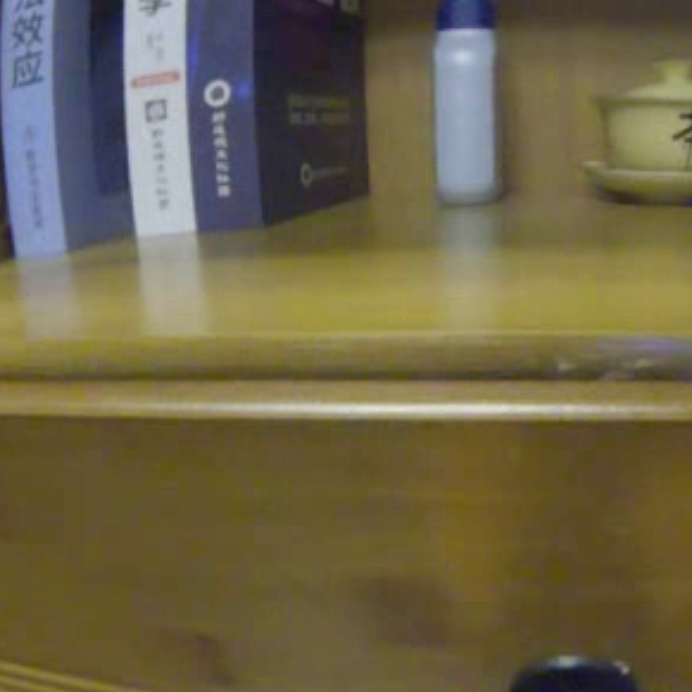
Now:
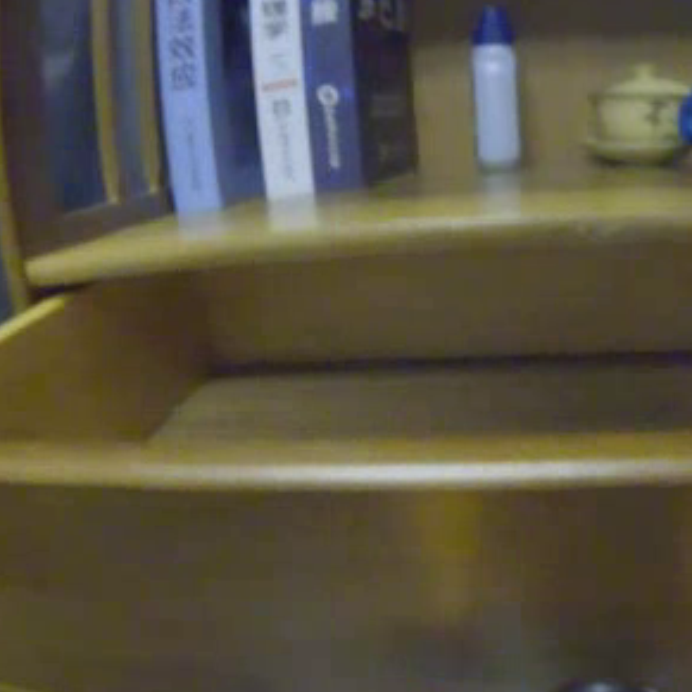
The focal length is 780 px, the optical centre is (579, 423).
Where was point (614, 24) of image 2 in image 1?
[636, 13]
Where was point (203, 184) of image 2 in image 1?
[46, 219]
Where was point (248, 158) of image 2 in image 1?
[112, 182]
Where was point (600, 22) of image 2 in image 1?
[618, 9]
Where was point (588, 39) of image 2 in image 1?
[599, 28]
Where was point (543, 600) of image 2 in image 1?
moved
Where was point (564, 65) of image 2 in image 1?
[564, 59]
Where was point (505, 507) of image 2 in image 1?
moved
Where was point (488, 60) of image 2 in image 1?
[457, 48]
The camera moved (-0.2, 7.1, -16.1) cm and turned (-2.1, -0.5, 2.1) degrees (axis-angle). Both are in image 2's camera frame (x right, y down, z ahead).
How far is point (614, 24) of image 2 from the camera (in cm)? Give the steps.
Same point in image 1: (636, 13)
Lens distortion: too large to triangulate
Depth by eye ≈ 57.2 cm
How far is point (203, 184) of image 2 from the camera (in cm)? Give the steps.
Same point in image 1: (46, 219)
Lens distortion: too large to triangulate
Depth by eye ≈ 44.7 cm
